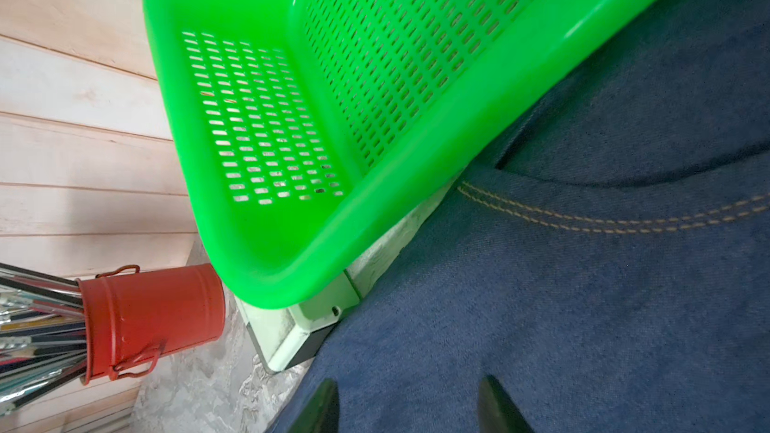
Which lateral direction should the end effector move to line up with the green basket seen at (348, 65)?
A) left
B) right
A)
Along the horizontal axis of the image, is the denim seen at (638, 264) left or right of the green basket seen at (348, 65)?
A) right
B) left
A)
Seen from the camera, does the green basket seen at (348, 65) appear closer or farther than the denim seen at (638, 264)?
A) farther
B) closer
A)
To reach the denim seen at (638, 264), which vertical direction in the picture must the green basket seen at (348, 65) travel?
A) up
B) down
B)
